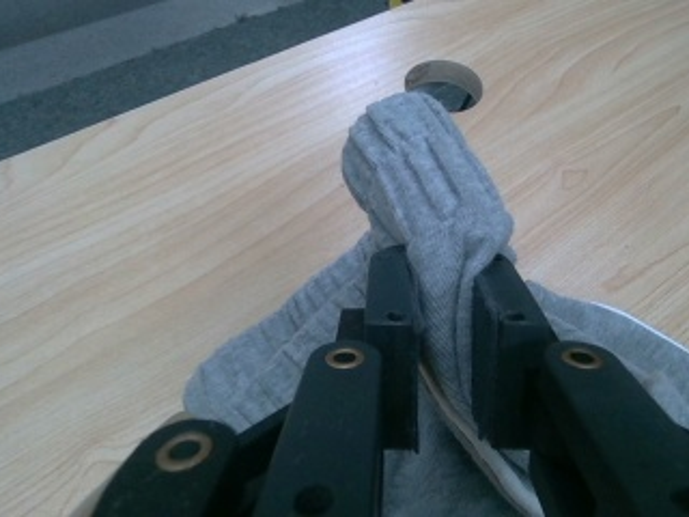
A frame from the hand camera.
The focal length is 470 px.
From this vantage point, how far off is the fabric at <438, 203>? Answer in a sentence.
From the lens, the fabric at <438, 203> is about 12.1 cm away.
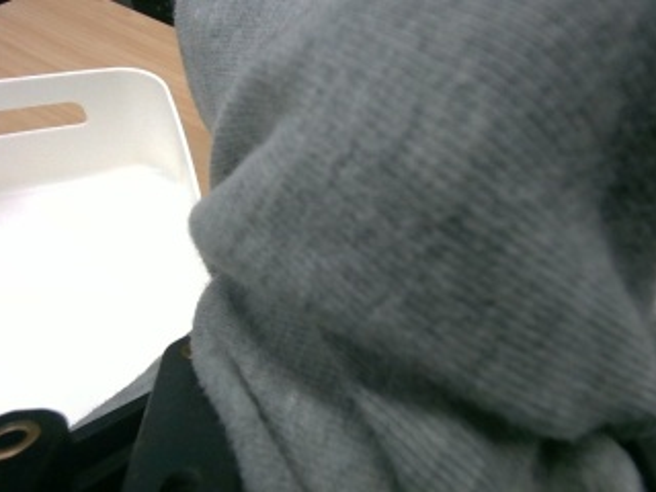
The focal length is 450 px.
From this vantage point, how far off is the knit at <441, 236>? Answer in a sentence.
From the lens, the knit at <441, 236> is about 5.0 cm away.
